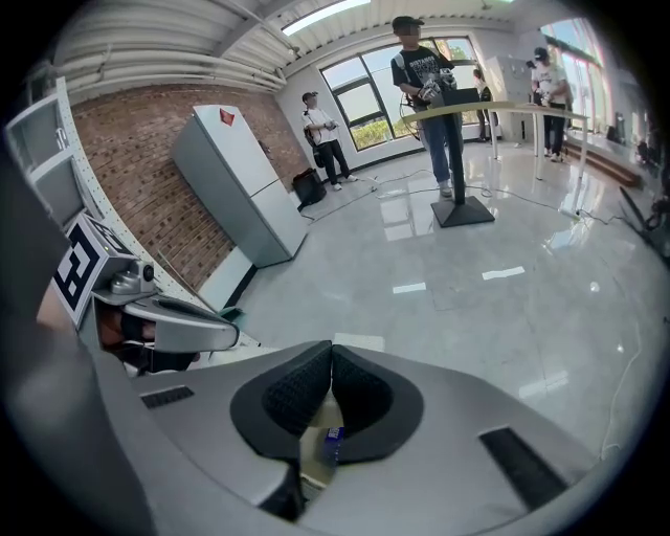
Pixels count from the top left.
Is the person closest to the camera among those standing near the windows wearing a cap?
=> Yes, that person is wearing a dark cap.
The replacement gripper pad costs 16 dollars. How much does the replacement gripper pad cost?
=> 16 dollars
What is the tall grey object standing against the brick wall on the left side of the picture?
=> A fridge
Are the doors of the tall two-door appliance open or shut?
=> Shut
Which is closest to the camera between the spot at (453, 245) and the point at (236, 188)?
=> the spot at (453, 245)
